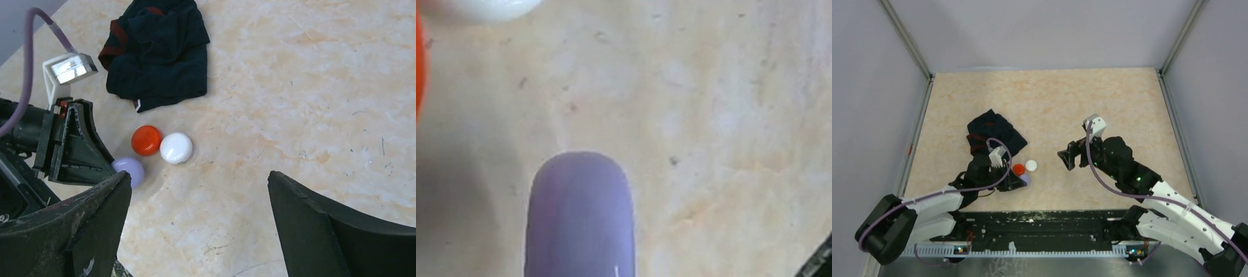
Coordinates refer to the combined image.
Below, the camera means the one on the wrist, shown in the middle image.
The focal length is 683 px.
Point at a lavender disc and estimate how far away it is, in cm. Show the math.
Position in the image: (580, 254)
Edge pixels: (524, 275), (634, 275)
Size in pixels = 634 - 524 = 110 px
True size ≈ 1.9 cm
Distance = focal length * true size / size in pixels = 683 * 1.9 / 110 = 11.8 cm
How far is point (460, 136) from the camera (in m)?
0.159
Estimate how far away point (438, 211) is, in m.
0.157
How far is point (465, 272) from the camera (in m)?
0.165
